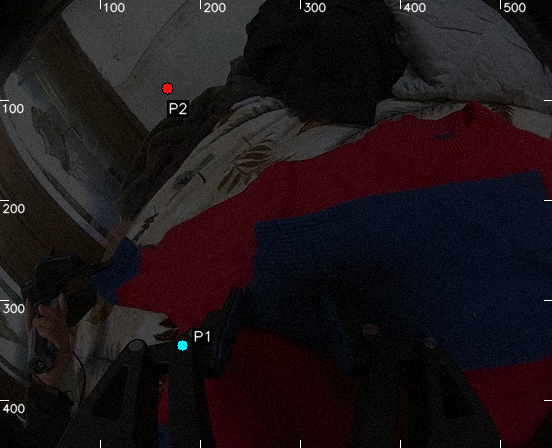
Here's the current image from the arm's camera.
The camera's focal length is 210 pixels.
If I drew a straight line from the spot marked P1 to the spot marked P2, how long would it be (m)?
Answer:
1.077
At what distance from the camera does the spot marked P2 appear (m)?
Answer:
0.703
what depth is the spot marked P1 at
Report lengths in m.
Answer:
0.063
